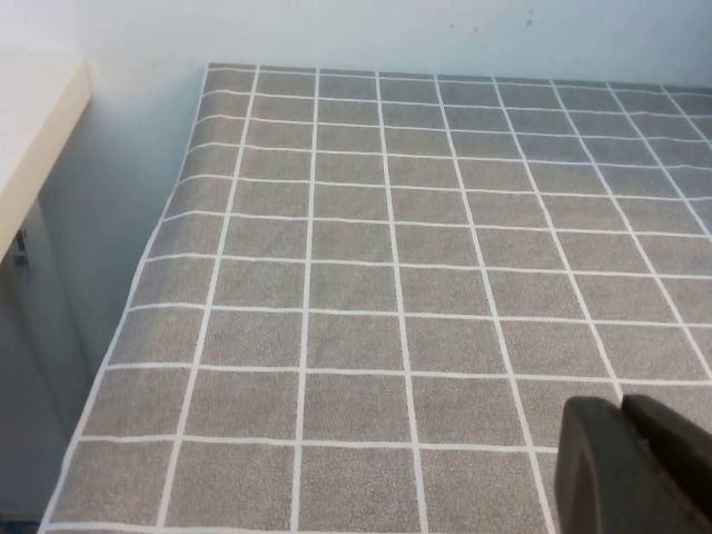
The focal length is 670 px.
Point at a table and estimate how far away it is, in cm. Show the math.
Pixel: (389, 256)
Edges: (128, 298), (704, 298)
Size in pixels = 704 - 128 = 576 px
True size ~ 31.7 cm
Depth = focal length * true size / size in pixels = 670 * 31.7 / 576 = 36.9 cm
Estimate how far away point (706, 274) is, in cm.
39.8
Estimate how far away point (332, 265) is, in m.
0.386
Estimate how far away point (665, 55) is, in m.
0.584
